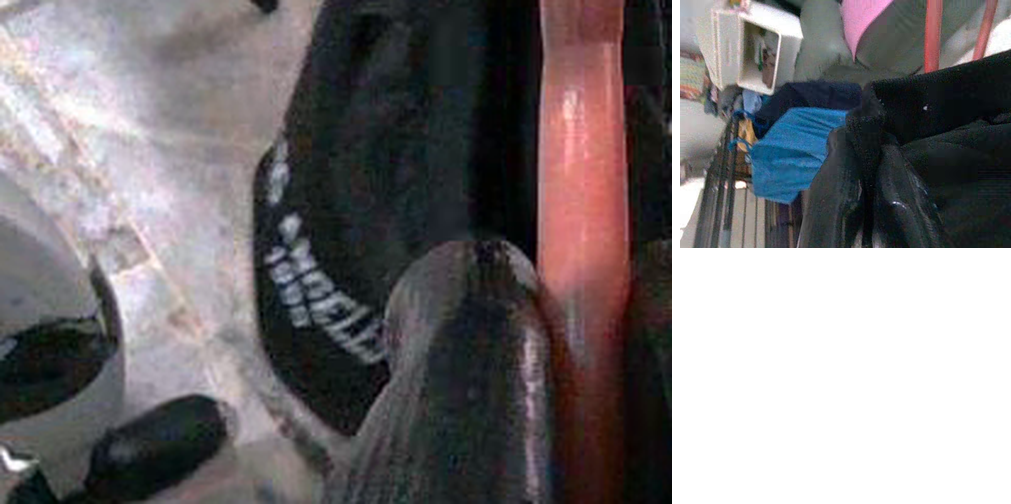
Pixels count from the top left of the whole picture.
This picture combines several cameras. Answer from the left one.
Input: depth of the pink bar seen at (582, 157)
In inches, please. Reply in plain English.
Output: The camera is separated from the pink bar seen at (582, 157) by 3.6 inches.
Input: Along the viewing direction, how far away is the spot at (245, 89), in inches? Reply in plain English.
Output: Relative to the camera, the spot at (245, 89) sits at a depth of 42.2 inches.
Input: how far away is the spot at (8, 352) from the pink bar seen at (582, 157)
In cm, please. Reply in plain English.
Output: The distance of the pink bar seen at (582, 157) from the spot at (8, 352) is about 51.5 centimetres.
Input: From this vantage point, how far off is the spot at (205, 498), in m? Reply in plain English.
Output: The camera is separated from the spot at (205, 498) by 0.864 metres.
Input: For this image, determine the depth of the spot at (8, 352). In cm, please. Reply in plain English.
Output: Seen from the camera, the spot at (8, 352) lies at a depth of 56.4 centimetres.
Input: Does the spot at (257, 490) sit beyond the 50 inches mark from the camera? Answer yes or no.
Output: no
